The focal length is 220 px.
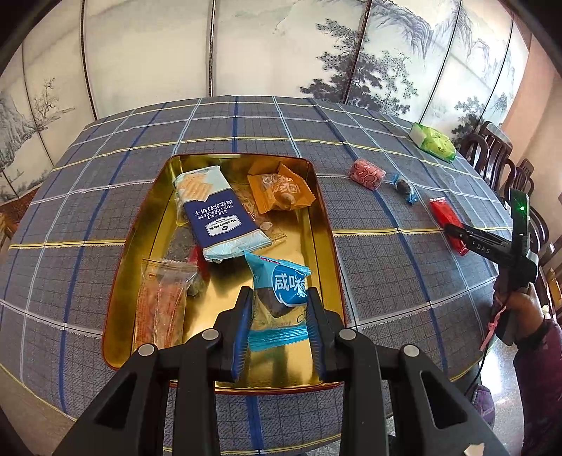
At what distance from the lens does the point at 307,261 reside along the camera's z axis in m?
0.222

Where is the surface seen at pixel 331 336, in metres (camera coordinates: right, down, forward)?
(0.021, 0.039, 0.079)

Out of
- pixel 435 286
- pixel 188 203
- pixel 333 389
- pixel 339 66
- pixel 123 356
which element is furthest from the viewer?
pixel 339 66

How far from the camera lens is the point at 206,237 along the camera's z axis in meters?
0.174

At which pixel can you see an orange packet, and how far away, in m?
(279, 191), 0.234 m

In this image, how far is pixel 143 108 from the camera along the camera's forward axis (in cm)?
45.0

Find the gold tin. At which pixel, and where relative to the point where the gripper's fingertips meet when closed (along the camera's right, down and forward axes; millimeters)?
[327, 225], offset (44, -47, 64)

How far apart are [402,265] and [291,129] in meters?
0.330

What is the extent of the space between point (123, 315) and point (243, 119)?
426mm

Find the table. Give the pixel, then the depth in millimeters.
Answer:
(386, 281), 219 millimeters

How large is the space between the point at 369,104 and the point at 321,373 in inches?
37.53

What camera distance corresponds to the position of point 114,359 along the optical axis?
4.06 inches

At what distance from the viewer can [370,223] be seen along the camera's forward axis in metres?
0.267

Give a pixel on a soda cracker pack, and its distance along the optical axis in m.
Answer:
[218, 214], 0.191 m

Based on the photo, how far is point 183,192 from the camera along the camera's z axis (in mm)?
202

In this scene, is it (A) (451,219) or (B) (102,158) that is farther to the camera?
(B) (102,158)

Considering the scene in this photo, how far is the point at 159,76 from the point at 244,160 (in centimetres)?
64.4

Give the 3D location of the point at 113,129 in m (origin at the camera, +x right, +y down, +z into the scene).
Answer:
(-0.422, -0.279, 0.375)

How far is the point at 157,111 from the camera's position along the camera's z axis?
0.430 m

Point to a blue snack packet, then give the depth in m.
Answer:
[281, 284], 0.114 m

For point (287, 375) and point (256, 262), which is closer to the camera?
point (256, 262)

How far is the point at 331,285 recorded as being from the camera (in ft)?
0.568
